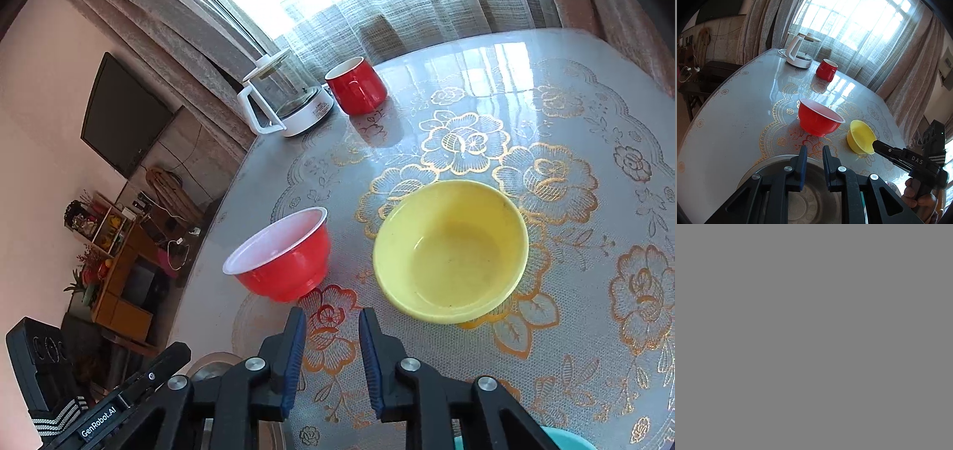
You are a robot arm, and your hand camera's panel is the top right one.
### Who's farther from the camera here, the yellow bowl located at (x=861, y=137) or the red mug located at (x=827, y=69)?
The red mug is farther.

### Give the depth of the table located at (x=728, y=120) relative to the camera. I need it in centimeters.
Estimated at 18.8cm.

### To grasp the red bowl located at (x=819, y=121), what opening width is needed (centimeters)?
My estimate is 9.3cm.

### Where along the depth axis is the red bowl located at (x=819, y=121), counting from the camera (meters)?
Roughly 0.207m.

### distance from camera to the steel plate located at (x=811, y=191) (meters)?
That's 0.171m.

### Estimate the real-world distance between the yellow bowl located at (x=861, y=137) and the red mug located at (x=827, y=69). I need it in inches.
Straight line: 12.8in.

